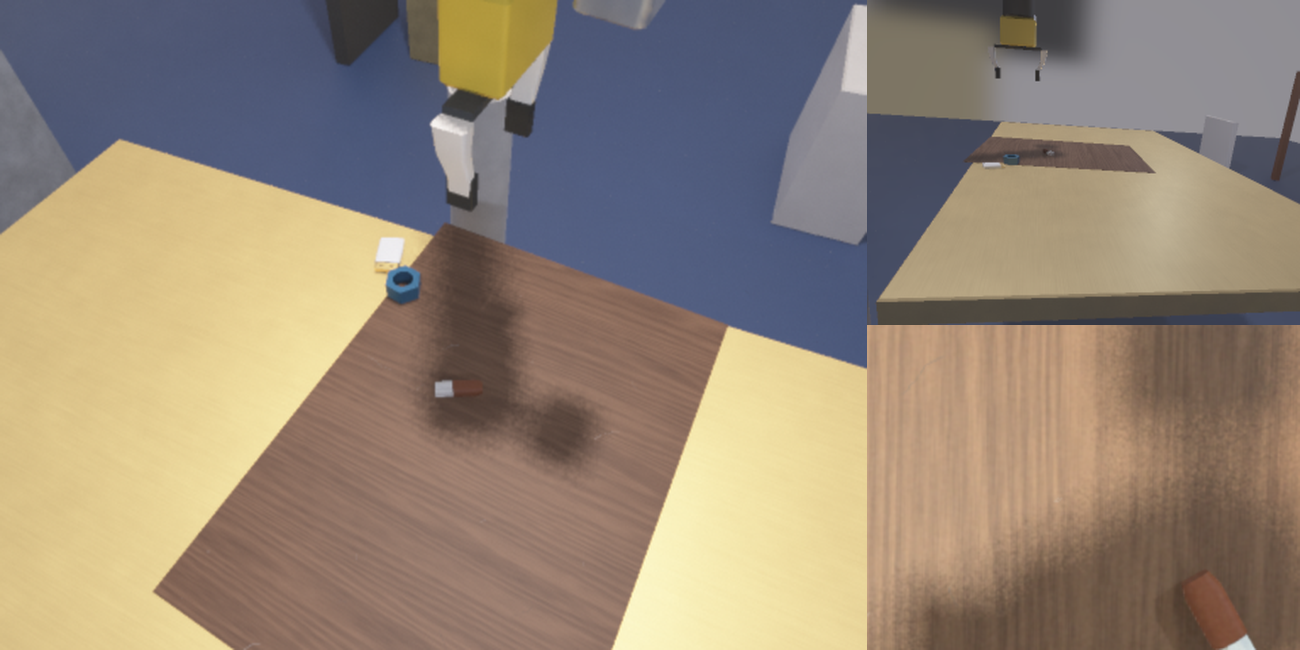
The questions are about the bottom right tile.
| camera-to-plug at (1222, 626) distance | 30.6 cm. |
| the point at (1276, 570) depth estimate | 31.9 cm. |
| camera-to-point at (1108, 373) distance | 31.2 cm. |
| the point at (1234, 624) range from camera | 30.7 cm. |
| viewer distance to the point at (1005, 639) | 31.2 cm. |
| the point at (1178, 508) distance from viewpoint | 31.6 cm. |
